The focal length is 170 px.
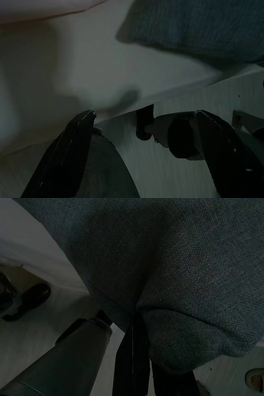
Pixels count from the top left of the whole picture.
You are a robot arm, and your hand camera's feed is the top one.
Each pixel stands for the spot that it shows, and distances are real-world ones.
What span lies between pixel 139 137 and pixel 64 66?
1.867 ft

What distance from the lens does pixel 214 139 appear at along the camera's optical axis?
0.285ft

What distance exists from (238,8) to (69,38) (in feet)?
0.502

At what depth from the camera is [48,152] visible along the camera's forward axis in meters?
0.071

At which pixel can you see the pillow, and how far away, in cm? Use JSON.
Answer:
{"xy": [198, 25], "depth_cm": 15.6}

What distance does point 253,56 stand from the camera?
0.555 feet

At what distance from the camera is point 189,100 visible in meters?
0.765

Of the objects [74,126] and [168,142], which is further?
[168,142]

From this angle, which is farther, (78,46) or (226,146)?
(78,46)

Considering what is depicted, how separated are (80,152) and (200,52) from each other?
161 millimetres

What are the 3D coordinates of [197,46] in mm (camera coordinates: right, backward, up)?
(65, -172, 53)

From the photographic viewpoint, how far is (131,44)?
0.171 meters

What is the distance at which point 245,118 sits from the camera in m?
0.838

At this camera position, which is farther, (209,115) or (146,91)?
(146,91)

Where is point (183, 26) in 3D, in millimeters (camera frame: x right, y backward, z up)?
(48, -160, 68)

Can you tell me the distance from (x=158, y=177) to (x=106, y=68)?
72.1cm

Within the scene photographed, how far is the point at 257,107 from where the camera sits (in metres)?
0.934

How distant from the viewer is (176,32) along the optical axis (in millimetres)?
163
